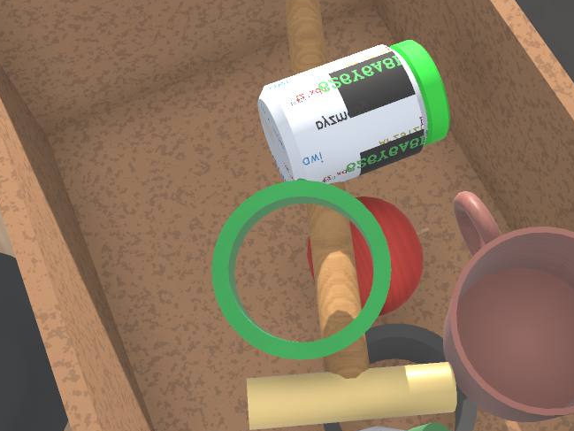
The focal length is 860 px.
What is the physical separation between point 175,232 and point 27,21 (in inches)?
6.76

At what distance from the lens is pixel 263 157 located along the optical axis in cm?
64.1

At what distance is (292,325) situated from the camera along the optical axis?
583mm

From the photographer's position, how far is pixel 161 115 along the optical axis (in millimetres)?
664

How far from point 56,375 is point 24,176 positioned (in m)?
0.129

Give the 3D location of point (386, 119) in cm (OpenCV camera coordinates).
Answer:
(5.8, -5.6, 50.1)

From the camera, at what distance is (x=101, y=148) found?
0.655m

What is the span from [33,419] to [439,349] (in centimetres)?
26.4

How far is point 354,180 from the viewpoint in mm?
626

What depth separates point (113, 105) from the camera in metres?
0.666

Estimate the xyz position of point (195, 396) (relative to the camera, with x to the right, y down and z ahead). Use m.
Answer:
(-0.059, 0.119, 0.567)

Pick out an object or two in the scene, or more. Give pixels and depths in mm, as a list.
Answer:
- hammer (338, 308): 476 mm
- jar (355, 113): 497 mm
- mug (538, 319): 482 mm

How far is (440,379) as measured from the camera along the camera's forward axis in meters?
0.454

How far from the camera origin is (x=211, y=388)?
1.865 feet

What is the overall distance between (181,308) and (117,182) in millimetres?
113
